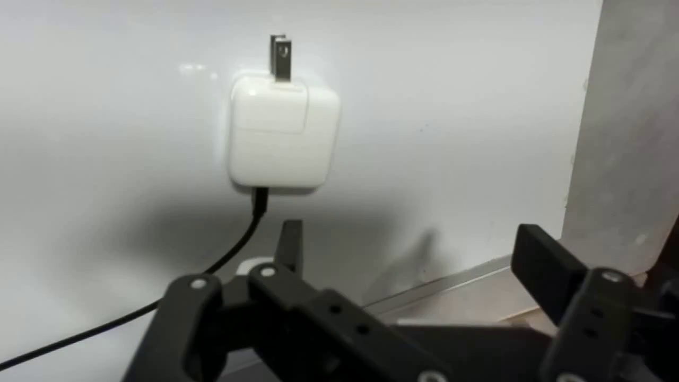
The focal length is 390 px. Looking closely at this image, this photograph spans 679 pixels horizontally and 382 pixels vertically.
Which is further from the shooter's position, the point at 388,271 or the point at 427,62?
the point at 388,271

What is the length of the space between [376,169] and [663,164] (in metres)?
0.240

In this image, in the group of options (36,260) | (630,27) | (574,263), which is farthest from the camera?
(630,27)

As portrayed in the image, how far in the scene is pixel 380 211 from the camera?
232 millimetres

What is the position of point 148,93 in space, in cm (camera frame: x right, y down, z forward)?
(-8.1, -4.2, 16.4)

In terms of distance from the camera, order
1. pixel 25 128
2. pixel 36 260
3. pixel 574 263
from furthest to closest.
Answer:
pixel 36 260
pixel 25 128
pixel 574 263

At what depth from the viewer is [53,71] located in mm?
150

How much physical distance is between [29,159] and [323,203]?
0.439 feet

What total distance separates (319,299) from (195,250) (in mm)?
136

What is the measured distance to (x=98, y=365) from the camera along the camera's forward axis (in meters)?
0.230

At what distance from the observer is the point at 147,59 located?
0.516 feet

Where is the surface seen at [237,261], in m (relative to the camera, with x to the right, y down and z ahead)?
(-0.058, 0.039, 0.219)

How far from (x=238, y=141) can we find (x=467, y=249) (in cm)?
18.3

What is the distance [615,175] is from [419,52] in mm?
197

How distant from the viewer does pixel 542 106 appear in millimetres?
227

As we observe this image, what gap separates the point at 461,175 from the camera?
0.236m

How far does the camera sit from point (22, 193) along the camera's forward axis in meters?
0.169

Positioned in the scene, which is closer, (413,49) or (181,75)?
(181,75)

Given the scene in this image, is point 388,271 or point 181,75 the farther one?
point 388,271

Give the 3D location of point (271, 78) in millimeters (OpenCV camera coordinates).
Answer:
(-27, -45, 154)

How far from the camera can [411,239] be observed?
251 mm

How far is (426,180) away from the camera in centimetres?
23.0

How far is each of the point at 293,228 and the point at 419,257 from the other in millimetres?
142
